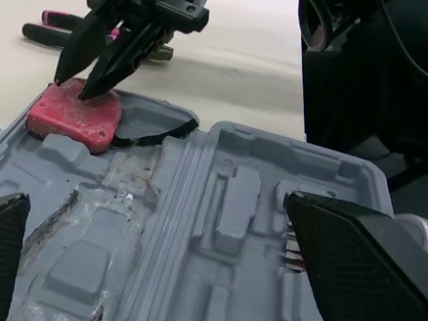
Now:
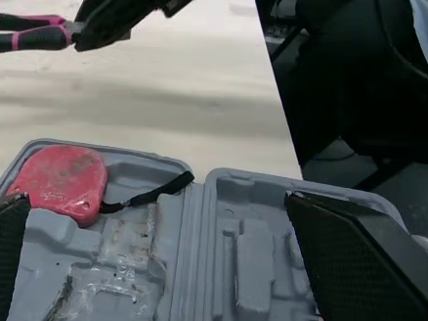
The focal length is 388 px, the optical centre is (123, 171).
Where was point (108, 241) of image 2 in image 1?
[114, 169]
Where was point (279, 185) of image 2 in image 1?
[278, 143]
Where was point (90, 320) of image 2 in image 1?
[88, 227]
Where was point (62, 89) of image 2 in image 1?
hidden
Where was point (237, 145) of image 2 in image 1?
[250, 108]
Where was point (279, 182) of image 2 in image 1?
[279, 140]
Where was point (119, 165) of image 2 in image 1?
[134, 109]
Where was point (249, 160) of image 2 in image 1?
[258, 123]
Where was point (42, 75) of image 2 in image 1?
hidden
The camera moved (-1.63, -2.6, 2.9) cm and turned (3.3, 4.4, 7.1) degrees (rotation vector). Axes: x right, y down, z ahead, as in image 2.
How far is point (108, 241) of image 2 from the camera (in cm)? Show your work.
In image 1: (114, 169)
Lens distortion: small
Corrected for the turn = (114, 169) rotated by (-3.3, -4.4, -7.1) degrees = (85, 194)
Parallax in y = 194 − 241 = -47 px
Pixels from centre = 194 − 171 = 23 px
Depth = (focal length × move down − pixels from centre × move ahead) / parallax = (388 × (-2.6) − 23 × 2.9) / (-47) = (-1008.8 − 66.7) / (-47) = -1075.5 / (-47) = 22.9 cm
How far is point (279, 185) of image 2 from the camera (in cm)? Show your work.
In image 1: (278, 143)
Lens distortion: small
Corrected for the turn = (278, 143) rotated by (-3.3, -4.4, -7.1) degrees = (241, 149)
Parallax in x = 241 − 279 = -38 px
Pixels from centre = 241 − 123 = 118 px
Depth = (focal length × move right − pixels from centre × move ahead) / parallax = (388 × (-1.63) − 118 × 2.9) / (-38) = (-632.44 − 342.2) / (-38) = -974.64 / (-38) = 25.6 cm
